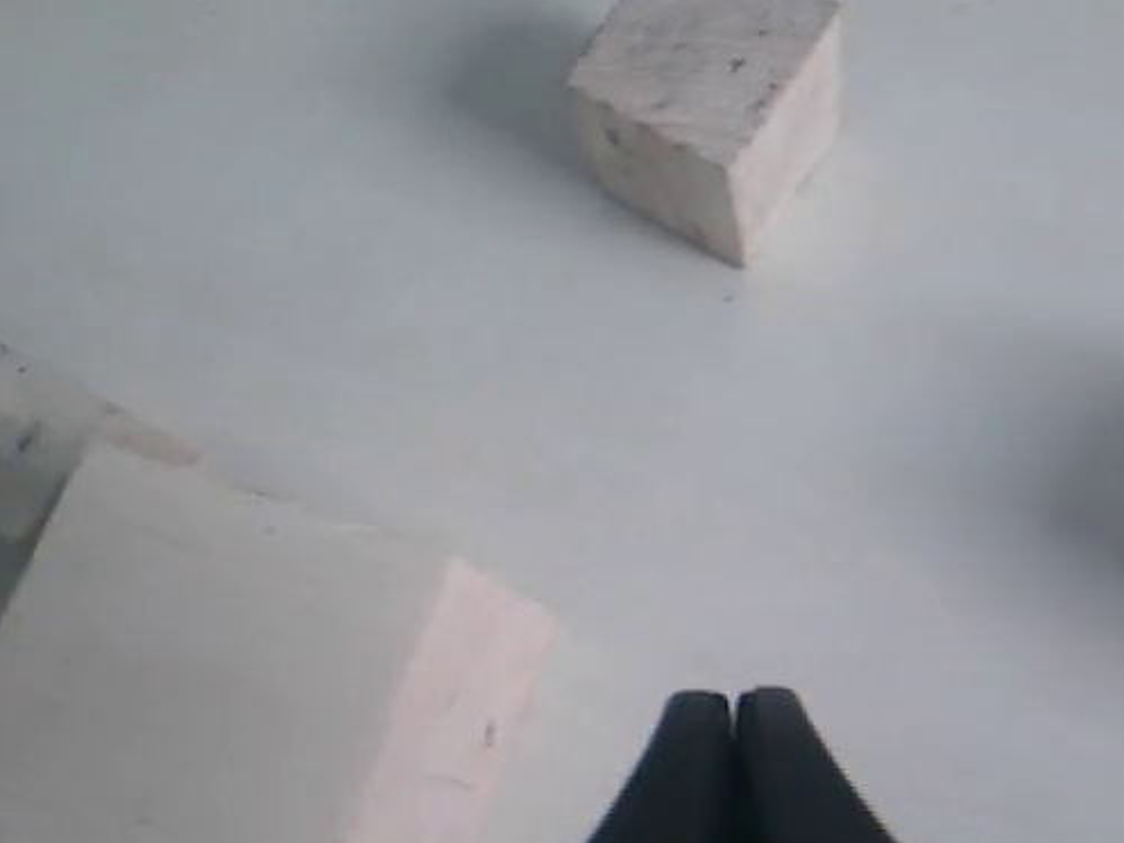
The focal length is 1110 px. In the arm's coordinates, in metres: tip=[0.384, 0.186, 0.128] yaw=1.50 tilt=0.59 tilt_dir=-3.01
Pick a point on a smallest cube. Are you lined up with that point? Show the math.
Smallest cube: pixel (705, 87)
Where the gripper would land: (793, 740)
Offset right in the image ≈ -0.020 m
Offset up in the image ≈ 0.150 m
Image right, in the arm's axes = (cos(yaw), sin(yaw)) = (cos(1.50), sin(1.50)) = (0.071, 0.997)
Image up, in the arm's axes = (-sin(yaw), cos(yaw)) = (-0.997, 0.071)
Move = offset right × image right + offset up × image up = -0.020 × (0.071, 0.997) + 0.150 × (-0.997, 0.071) = (-0.151, -0.009) m
Goal = tip + move = (0.384, 0.186) + (-0.151, -0.009) = (0.233, 0.177) m
Length of the move = √((-0.151)² + (-0.009)²) = 0.151 m
Lined up (within 0.02 m)? 0.151 ≥ 0.02, so no
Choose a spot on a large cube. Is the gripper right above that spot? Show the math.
Large cube: pixel (261, 699)
Where the gripper would land: (793, 740)
Offset right in the image ≈ -0.093 m
Offset up in the image ≈ 0.007 m
Image right, in the arm's axes = (cos(yaw), sin(yaw)) = (cos(1.50), sin(1.50)) = (0.071, 0.997)
Image up, in the arm's axes = (-sin(yaw), cos(yaw)) = (-0.997, 0.071)
Move = offset right × image right + offset up × image up = -0.093 × (0.071, 0.997) + 0.007 × (-0.997, 0.071) = (-0.014, -0.092) m
Goal = tip + move = (0.384, 0.186) + (-0.014, -0.092) = (0.370, 0.094) m
Length of the move = √((-0.014)² + (-0.092)²) = 0.093 m
Lined up (within 0.02 m)? 0.093 ≥ 0.02, so no
